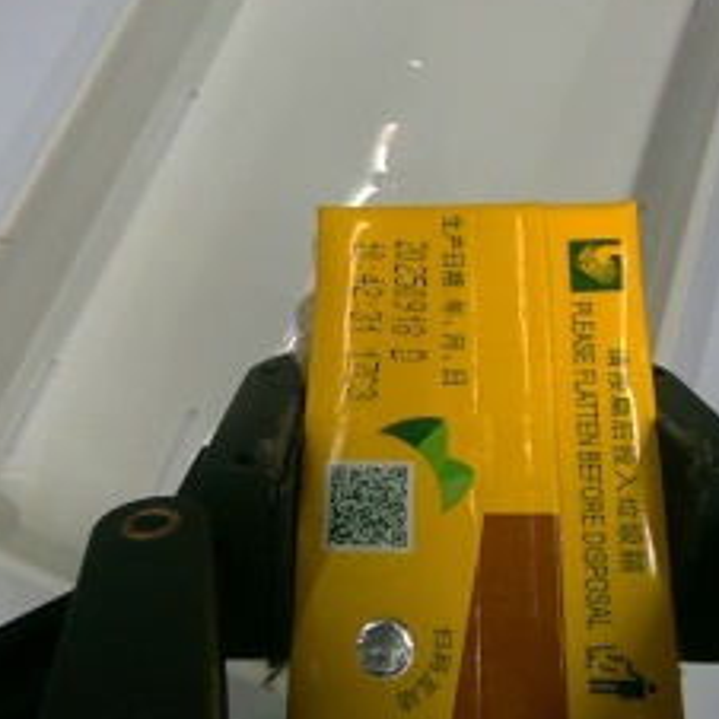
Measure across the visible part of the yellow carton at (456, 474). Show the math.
Real span ~ 4.2 cm
Edge pixels: (303, 474), (656, 474)
Apparent span = 656 - 303 = 353 px
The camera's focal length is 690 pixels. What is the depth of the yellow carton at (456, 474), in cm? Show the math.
Depth = focal length * real span / apparent span = 690 * 4.2 / 353 = 8.2 cm
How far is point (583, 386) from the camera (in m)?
0.085
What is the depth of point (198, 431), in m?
0.227
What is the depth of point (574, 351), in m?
0.086
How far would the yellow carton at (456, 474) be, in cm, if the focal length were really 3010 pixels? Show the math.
Depth = focal length * real span / apparent span = 3010 * 4.2 / 353 = 35.8 cm
